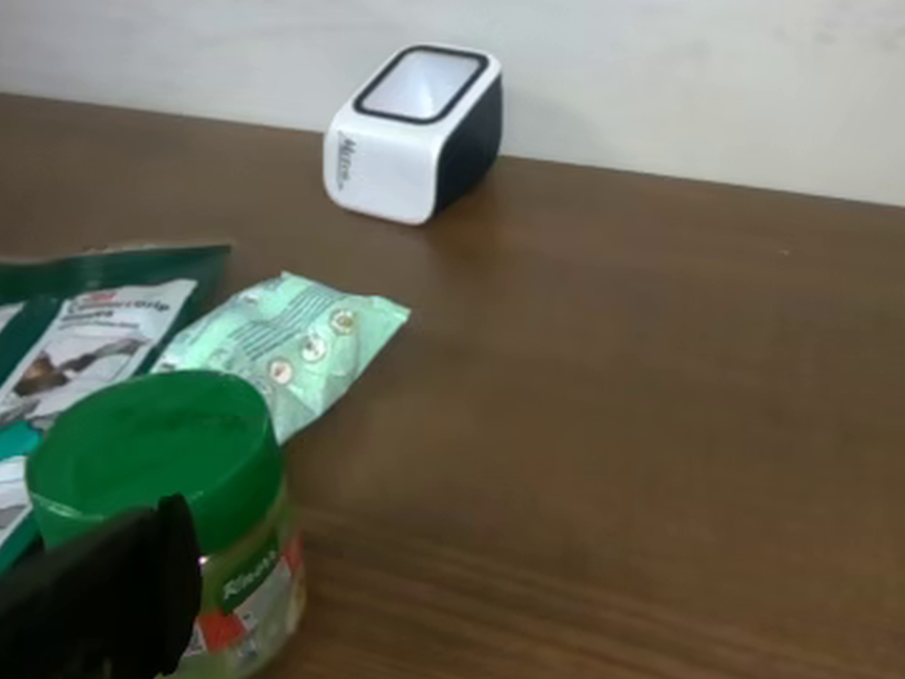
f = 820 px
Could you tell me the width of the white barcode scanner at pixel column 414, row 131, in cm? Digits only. 10.3
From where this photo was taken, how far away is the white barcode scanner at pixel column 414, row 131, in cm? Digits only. 52.6
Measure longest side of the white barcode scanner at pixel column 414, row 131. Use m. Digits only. 0.145
